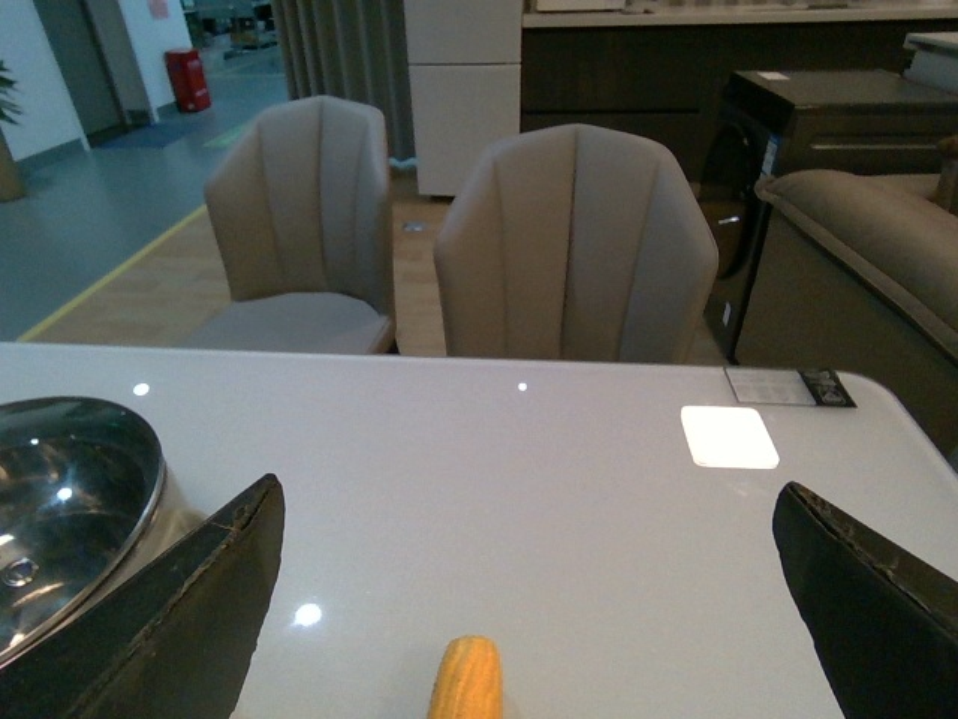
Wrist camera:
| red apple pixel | Red apple not found. |
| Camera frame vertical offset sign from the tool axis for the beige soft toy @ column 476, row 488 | Not in frame. |
| sideways and up-down fingertip shift to the corn @ column 466, row 679 | 0.02 m left, then 0.28 m down. |
